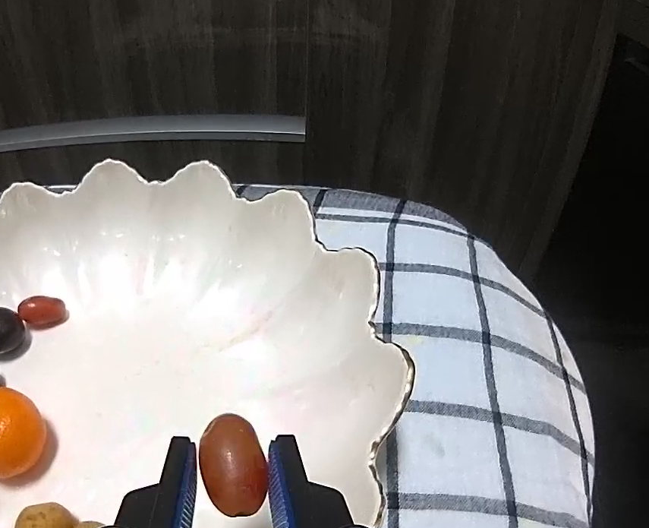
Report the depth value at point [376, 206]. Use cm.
Roughly 36.7 centimetres.
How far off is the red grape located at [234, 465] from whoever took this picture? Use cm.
Roughly 10.7 centimetres.
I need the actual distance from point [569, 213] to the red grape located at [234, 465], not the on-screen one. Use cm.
Roughly 67.8 centimetres.
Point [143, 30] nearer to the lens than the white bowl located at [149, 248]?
No.
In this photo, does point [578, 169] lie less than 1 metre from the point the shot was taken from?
Yes.
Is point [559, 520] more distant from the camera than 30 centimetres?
No.
